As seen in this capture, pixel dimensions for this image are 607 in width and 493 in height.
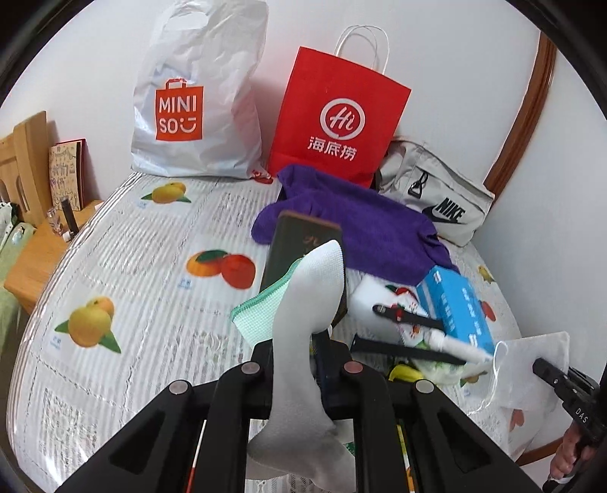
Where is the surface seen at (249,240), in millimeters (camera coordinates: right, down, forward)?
(-68, -31, 310)

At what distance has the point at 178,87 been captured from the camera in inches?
8.91

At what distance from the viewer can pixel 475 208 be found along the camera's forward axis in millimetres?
466

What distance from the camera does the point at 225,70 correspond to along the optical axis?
0.759 feet

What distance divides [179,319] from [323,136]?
391 mm

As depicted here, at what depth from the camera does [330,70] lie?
29.8 cm

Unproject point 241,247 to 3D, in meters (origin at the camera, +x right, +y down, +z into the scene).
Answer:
(-0.076, -0.021, 0.297)

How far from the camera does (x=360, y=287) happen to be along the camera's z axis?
26.7 cm

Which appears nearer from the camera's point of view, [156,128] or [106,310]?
[106,310]

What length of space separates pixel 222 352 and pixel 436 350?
220 millimetres

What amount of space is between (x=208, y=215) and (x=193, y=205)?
3.5 centimetres

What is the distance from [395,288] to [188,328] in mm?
285

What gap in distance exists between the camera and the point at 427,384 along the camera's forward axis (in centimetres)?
6.5

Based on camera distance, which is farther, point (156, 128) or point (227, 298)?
point (156, 128)

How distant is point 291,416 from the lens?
65 millimetres

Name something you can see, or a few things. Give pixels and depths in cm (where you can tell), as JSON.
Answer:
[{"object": "mask", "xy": [531, 368]}, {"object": "white glove", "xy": [304, 334], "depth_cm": 9.8}, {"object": "red paper bag", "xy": [338, 114], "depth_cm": 36.1}, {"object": "fruit-print tablecloth", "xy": [133, 266], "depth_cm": 22.6}, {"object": "white Miniso bag", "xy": [194, 106], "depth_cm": 25.5}, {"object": "purple towel", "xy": [353, 224], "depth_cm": 40.3}]

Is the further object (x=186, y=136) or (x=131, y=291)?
(x=186, y=136)

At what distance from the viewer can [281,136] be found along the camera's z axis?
39.6cm
